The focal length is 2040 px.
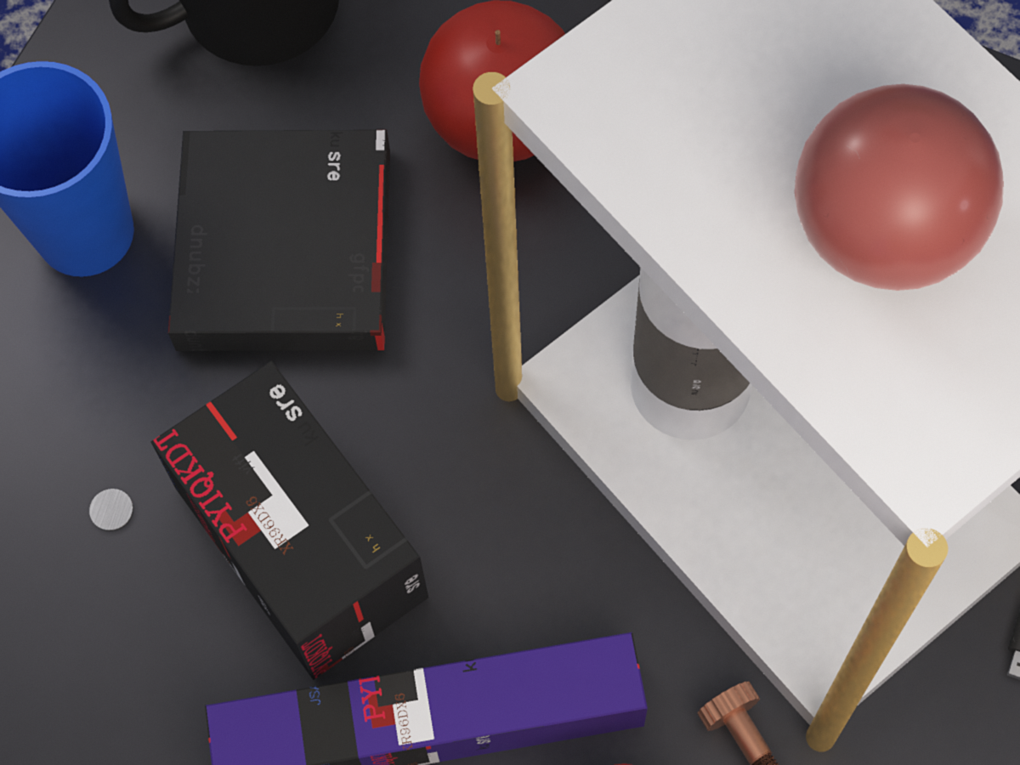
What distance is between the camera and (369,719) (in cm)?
93.5

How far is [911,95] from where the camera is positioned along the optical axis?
2.230 ft

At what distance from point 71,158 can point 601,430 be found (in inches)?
12.11

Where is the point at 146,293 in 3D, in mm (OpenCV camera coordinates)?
(-189, -46, 1061)

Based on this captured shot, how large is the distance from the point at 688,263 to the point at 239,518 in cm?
30.2

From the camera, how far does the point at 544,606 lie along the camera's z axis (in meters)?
0.994

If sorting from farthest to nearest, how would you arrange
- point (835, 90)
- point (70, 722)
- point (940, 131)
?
point (70, 722) > point (835, 90) > point (940, 131)

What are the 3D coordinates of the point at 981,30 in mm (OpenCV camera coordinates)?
(451, -337, 1957)

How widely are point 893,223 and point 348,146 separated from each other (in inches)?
17.80

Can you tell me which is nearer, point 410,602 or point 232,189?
point 410,602

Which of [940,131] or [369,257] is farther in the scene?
[369,257]

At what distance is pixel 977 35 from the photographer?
1955mm

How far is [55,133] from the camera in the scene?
103.3cm

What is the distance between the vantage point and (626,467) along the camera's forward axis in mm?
1002

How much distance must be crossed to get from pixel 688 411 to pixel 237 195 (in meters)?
0.264

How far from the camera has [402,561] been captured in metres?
0.932

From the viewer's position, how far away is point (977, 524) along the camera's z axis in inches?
38.86

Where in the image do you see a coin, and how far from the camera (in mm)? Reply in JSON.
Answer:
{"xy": [111, 509], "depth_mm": 1015}
